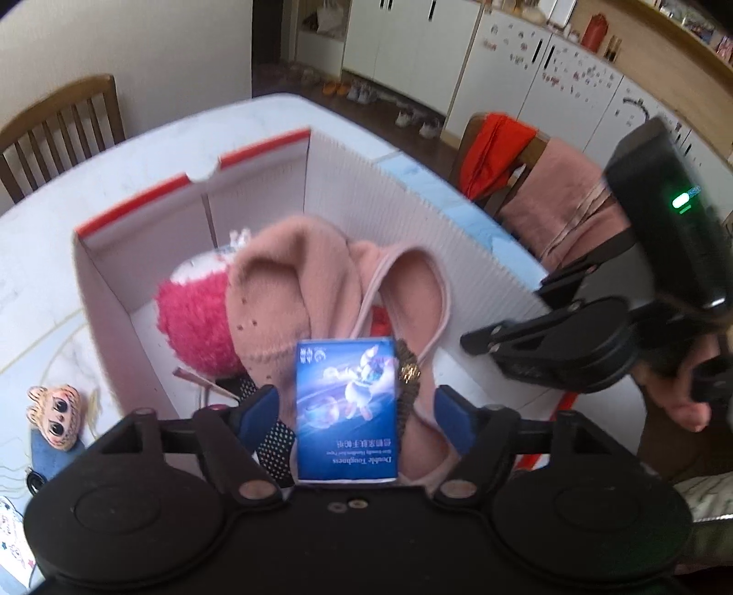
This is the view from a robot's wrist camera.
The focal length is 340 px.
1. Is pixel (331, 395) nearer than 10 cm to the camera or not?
No
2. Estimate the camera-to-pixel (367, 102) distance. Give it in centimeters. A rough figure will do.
About 205 cm
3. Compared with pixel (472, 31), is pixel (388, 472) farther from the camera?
No
